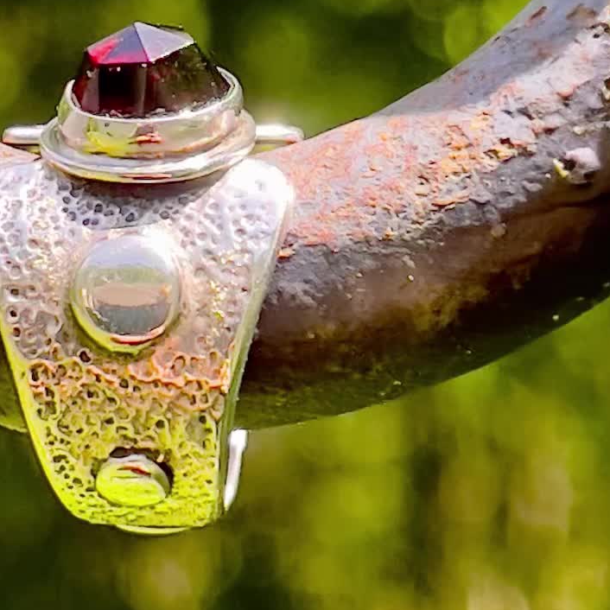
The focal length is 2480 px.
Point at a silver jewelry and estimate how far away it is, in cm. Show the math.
Location: (135, 278)
Opposite edges: (125, 527), (140, 25)
Size in pixels = sqrt((140 - 125)**2 + (527 - 25)**2) = 502 px
Actual size ~ 2.8 cm
Depth = focal length * actual size / size in pixels = 2480 * 2.8 / 502 = 13.8 cm
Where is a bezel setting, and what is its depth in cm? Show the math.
Location: (149, 141)
Opposite edges: (41, 148), (254, 132)
Size in pixels = sqrt((254 - 41)**2 + (148 - 132)**2) = 214 px
Actual size ~ 1.2 cm
Depth = focal length * actual size / size in pixels = 2480 * 1.2 / 214 = 13.9 cm
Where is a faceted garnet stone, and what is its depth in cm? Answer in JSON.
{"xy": [147, 73], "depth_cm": 13.8}
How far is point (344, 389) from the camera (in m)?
0.139
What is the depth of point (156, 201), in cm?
13.8
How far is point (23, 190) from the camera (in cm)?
13.8
